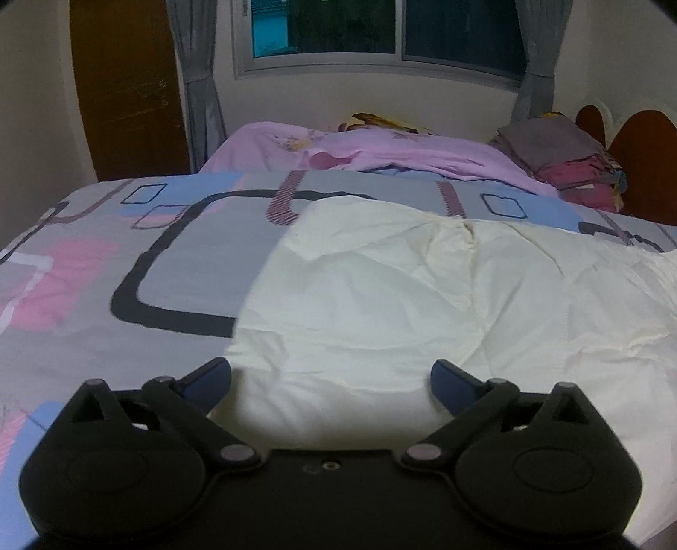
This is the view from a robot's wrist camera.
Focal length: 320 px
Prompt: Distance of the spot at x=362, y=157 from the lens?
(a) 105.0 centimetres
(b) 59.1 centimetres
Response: b

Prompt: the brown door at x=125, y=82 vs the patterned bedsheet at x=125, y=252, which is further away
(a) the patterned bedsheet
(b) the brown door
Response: b

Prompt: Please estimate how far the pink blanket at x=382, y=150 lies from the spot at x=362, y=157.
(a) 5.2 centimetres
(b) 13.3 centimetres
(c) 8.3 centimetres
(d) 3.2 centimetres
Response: a

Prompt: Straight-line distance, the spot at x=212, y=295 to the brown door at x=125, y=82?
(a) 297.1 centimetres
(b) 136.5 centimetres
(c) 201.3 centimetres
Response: c

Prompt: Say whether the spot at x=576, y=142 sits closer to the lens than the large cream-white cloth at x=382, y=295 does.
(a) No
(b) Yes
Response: a

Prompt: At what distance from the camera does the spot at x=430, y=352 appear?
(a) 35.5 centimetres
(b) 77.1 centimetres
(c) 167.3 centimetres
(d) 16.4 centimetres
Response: d

